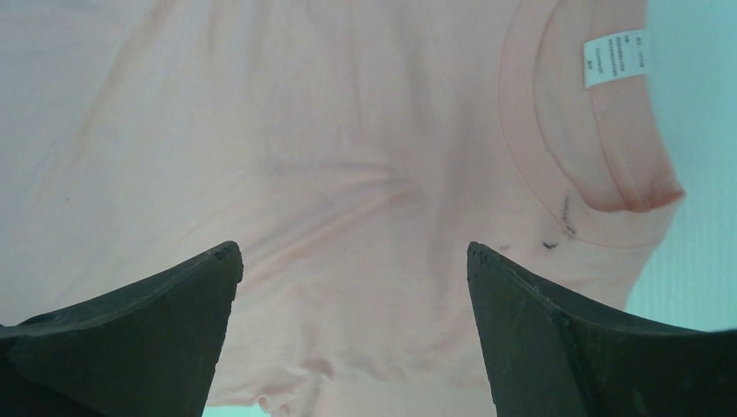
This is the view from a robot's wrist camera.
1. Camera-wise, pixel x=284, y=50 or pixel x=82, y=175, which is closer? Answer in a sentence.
Pixel x=284, y=50 is closer.
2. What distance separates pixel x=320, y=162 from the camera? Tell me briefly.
265mm or so.
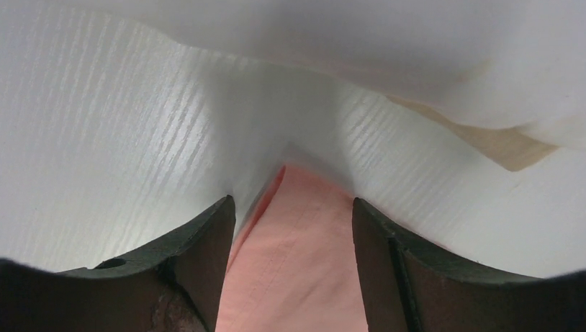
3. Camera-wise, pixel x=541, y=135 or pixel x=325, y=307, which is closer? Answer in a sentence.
Pixel x=541, y=135 is closer.
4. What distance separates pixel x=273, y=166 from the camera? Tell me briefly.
145mm or so.
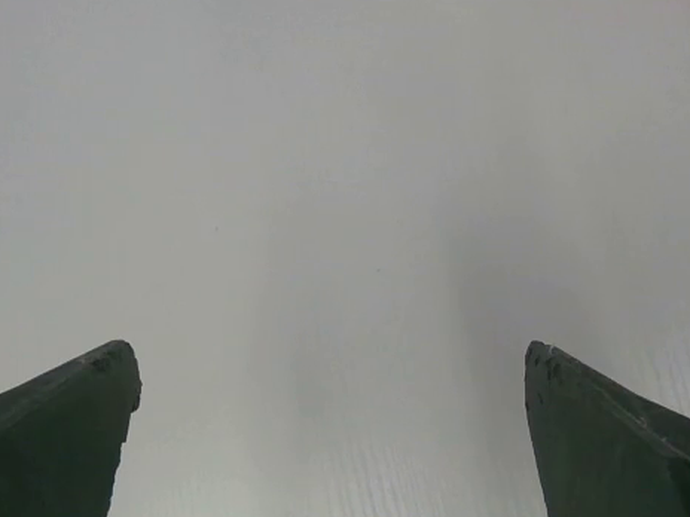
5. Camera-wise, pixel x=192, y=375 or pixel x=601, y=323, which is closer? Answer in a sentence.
Pixel x=601, y=323 is closer.
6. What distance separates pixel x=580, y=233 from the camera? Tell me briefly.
259mm or so.
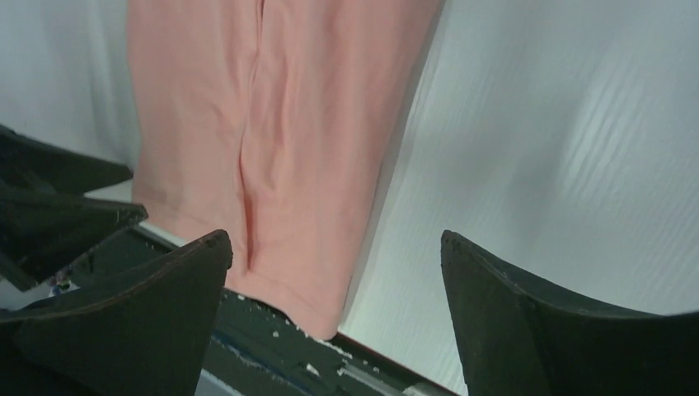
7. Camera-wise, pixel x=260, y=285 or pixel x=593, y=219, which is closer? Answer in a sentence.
Pixel x=593, y=219 is closer.
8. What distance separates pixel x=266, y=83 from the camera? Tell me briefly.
226mm or so.
